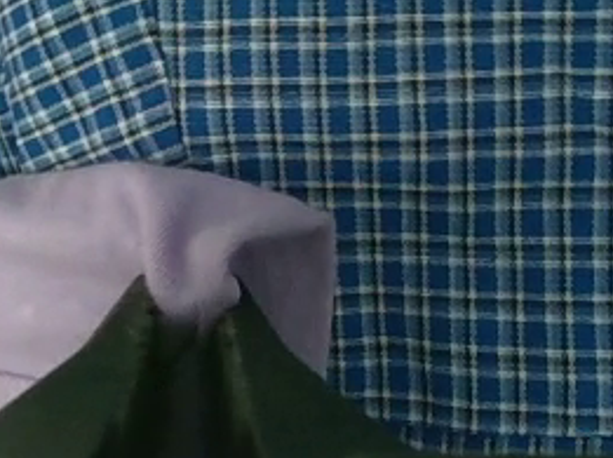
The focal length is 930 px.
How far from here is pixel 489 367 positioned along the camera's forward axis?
0.159 m

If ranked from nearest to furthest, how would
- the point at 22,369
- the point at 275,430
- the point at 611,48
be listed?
the point at 275,430
the point at 611,48
the point at 22,369

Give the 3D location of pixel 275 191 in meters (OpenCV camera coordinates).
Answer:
(-0.005, -0.006, 0.152)

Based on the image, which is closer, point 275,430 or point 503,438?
point 275,430

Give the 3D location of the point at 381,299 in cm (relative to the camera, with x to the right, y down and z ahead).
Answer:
(1.2, 1.2, 15.9)

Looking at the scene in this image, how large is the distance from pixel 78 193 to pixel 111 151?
0.035ft

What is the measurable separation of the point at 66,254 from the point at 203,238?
3.3 centimetres

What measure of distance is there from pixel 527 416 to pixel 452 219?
3.5 centimetres

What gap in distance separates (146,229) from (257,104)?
0.027 m

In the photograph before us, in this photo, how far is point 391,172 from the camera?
6.00 inches

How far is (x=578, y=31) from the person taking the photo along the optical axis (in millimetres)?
144

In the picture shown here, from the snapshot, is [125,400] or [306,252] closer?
[125,400]

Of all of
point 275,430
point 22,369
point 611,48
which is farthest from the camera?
point 22,369

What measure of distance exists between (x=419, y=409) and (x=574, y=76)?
0.200 feet

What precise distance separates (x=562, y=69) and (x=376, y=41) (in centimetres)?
2.9

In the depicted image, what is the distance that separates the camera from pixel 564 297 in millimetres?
155

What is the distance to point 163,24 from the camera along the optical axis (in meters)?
0.147

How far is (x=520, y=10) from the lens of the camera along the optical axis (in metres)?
0.145

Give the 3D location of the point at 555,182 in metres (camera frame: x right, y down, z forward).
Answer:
(0.039, -0.008, 0.151)

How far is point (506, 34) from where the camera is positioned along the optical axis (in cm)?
14.6

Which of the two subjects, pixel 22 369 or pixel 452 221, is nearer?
pixel 452 221

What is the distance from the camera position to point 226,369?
109 mm

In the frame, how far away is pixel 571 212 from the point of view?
0.500 ft
